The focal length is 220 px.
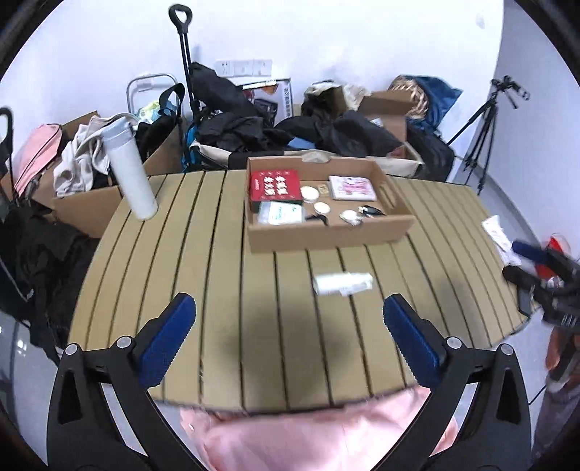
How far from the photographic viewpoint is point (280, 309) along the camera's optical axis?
326 millimetres

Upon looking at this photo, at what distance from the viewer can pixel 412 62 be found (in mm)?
719

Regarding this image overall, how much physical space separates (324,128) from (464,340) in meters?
0.780

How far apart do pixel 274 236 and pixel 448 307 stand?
0.360m

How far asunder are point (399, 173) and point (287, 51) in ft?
2.269

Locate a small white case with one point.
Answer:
(350,216)

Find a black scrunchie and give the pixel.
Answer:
[319, 219]

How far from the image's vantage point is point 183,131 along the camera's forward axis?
2.632 ft

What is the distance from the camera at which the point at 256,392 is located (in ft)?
0.783

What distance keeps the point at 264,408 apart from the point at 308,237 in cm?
27.7

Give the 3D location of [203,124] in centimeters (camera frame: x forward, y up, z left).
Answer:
(60.3, 33.1, 26.3)

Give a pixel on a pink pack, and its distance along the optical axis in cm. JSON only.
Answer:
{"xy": [351, 188], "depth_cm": 50.4}

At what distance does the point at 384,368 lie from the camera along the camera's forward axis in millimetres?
264

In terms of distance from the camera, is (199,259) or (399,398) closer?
(399,398)

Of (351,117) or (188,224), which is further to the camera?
(351,117)

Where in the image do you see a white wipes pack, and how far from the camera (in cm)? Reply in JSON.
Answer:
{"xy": [281, 214], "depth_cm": 39.5}

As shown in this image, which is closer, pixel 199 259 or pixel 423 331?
pixel 423 331

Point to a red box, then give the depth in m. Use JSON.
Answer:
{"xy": [276, 185], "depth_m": 0.469}

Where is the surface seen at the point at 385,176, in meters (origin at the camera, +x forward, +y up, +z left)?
(0.470, 0.124, -0.224)

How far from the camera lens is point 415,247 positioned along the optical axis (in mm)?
425

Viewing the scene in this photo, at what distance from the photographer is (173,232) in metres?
0.411

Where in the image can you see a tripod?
(486, 120)

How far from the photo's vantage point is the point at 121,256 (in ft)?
1.181
